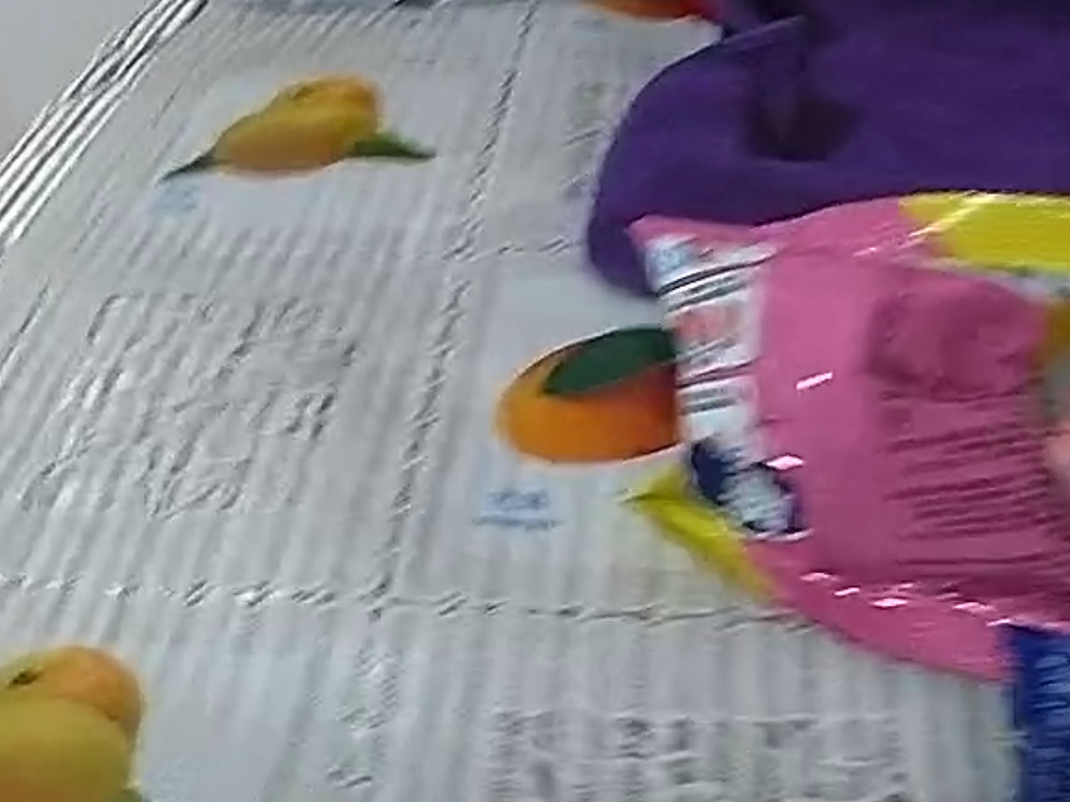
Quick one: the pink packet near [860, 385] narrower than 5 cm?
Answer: no
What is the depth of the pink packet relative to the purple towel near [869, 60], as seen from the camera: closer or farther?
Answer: closer
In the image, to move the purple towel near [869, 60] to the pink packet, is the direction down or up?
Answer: down
